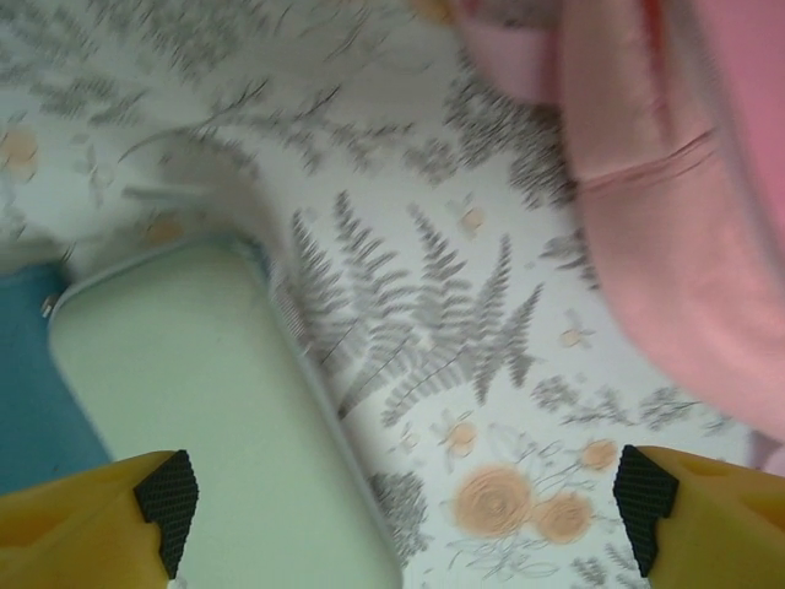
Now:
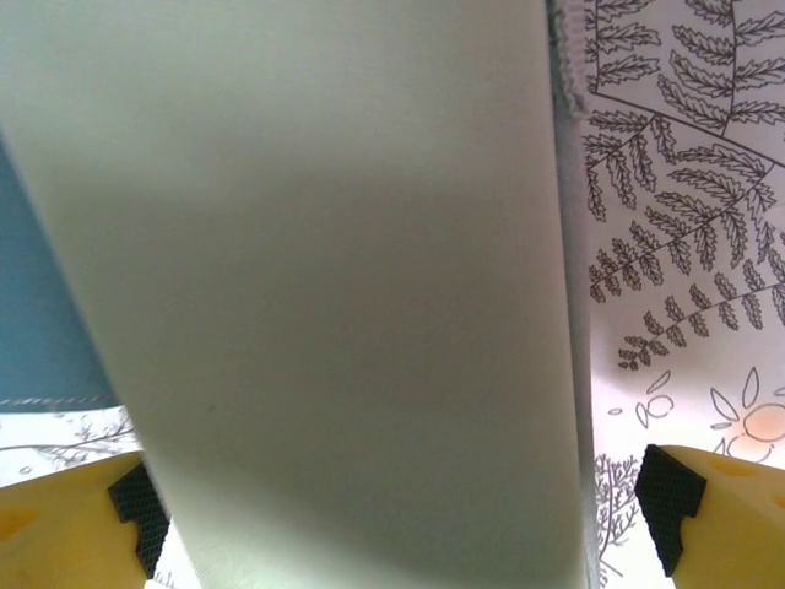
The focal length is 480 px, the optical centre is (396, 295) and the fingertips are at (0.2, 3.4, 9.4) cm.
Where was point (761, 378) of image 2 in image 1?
[450, 414]
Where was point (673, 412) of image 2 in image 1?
[419, 442]
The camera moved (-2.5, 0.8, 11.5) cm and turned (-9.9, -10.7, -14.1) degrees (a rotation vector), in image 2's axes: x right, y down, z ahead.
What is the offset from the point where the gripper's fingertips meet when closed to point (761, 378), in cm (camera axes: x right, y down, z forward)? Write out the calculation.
Match in image 1: (450, 414)
Lens distortion: small
Corrected for the turn = (450, 414) rotated by (9.9, 10.7, 14.1) degrees = (519, 352)
Shift in x = 519 - 761 = -242 px
Pixels from centre = 519 - 396 = 123 px
Depth = (focal length * move right - pixels from centre * move ahead) / shift = (480 * (-2.5) - 123 * 11.5) / (-242) = (-1200 - 1414.5) / (-242) = -2614.5 / (-242) = 10.8 cm
Right of the camera = (x - centre x) * depth / focal length = (761 - 396) * 10.8 / 480 = 8.2 cm
Down from the camera = (y - centre y) * depth / focal length = (378 - 295) * 10.8 / 480 = 1.9 cm
Offset = (right, down, depth) - fingertips = (8.2, 1.9, 10.8) - (0.2, 3.4, 9.4) = (8.0, -1.5, 1.4) cm
Between the fingers? no
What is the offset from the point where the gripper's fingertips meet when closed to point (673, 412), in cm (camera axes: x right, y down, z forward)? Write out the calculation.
Match in image 1: (419, 442)
Lens distortion: small
Corrected for the turn = (419, 442) rotated by (9.9, 10.7, 14.1) degrees = (481, 370)
Shift in x = 481 - 673 = -192 px
Pixels from centre = 481 - 396 = 85 px
Depth = (focal length * move right - pixels from centre * move ahead) / shift = (480 * (-2.5) - 85 * 11.5) / (-192) = (-1200 - 977.5) / (-192) = -2177.5 / (-192) = 11.3 cm
Right of the camera = (x - centre x) * depth / focal length = (673 - 396) * 11.3 / 480 = 6.5 cm
Down from the camera = (y - centre y) * depth / focal length = (412 - 295) * 11.3 / 480 = 2.8 cm
Offset = (right, down, depth) - fingertips = (6.5, 2.8, 11.3) - (0.2, 3.4, 9.4) = (6.3, -0.6, 1.9) cm
Between the fingers? no
